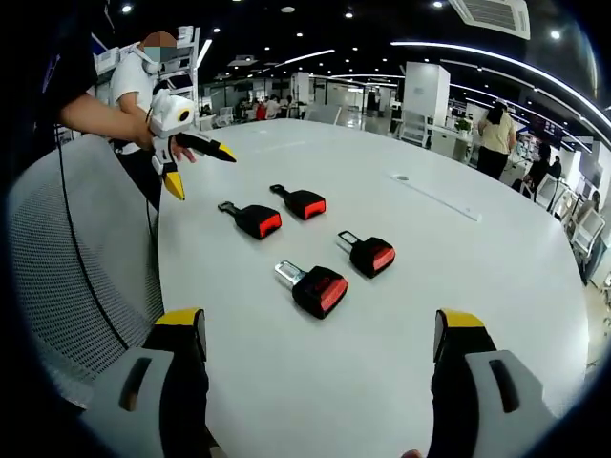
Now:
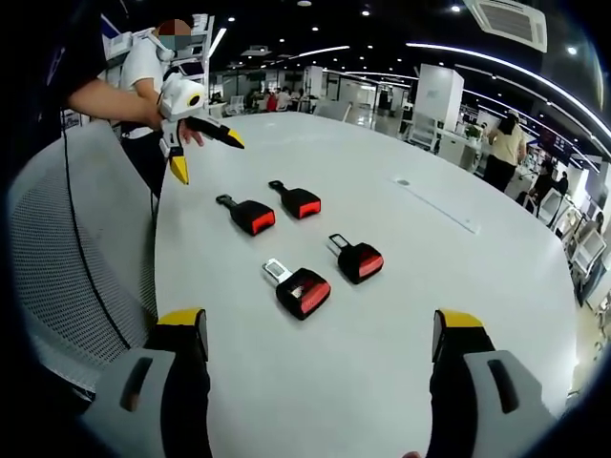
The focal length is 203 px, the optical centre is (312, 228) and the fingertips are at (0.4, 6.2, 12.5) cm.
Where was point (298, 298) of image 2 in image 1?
[317, 296]
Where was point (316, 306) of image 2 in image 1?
[335, 303]
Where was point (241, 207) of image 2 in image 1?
[245, 212]
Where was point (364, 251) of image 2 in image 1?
[375, 245]
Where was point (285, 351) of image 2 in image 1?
[307, 351]
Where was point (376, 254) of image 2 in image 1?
[388, 246]
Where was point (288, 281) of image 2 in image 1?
[304, 281]
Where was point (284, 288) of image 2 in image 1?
[300, 288]
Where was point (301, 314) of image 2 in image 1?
[321, 312]
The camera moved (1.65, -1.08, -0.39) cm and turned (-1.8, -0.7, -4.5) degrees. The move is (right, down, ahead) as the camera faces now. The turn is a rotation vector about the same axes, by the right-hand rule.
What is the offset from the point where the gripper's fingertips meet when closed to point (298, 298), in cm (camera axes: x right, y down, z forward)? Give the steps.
Match in image 1: (317, 296)
Lens distortion: small
Without the rotation = (317, 296) rotated by (1.8, 0.7, 4.5) degrees = (314, 289)
Disparity in x = 314 - 298 = 16 px
Pixels from centre = 314 - 312 = 2 px
Depth = (focal length × move right - pixels from centre × move ahead) / disparity = (203 × 1.65 - 2 × (-0.39)) / 16 = (334.95 - (-0.78)) / 16 = 335.73 / 16 = 21.0 cm
Right of the camera ≈ -1.4 cm
Down from the camera ≈ 7.6 cm
Offset = (right, down, depth) - fingertips = (-1.4, 7.6, 21.0) - (0.4, 6.2, 12.5) = (-1.8, 1.4, 8.5) cm
Between the fingers? no
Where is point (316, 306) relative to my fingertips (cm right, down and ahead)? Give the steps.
Match in image 1: (335, 303)
Lens distortion: small
Without the rotation = (335, 303) rotated by (1.8, 0.7, 4.5) degrees = (332, 298)
Disparity in x = 332 - 316 = 16 px
Pixels from centre = 332 - 312 = 20 px
Depth = (focal length × move right - pixels from centre × move ahead) / disparity = (203 × 1.65 - 20 × (-0.39)) / 16 = (334.95 - (-7.8)) / 16 = 342.75 / 16 = 21.4 cm
Right of the camera ≈ 0.5 cm
Down from the camera ≈ 8.7 cm
Offset = (right, down, depth) - fingertips = (0.5, 8.7, 21.4) - (0.4, 6.2, 12.5) = (0.1, 2.5, 8.9) cm
Between the fingers? no
